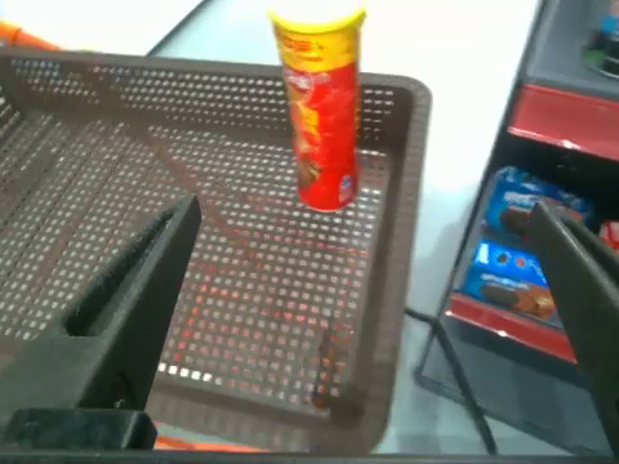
Q1. Do you have the basket in sight? Answer yes or no.
A1. Yes

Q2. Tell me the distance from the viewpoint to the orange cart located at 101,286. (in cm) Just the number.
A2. No orange cart in view

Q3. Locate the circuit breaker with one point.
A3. Circuit breaker not found

Q4. If I'm looking through this camera, how far away is the point at 306,410? (in cm) Just the number.
A4. 33.0

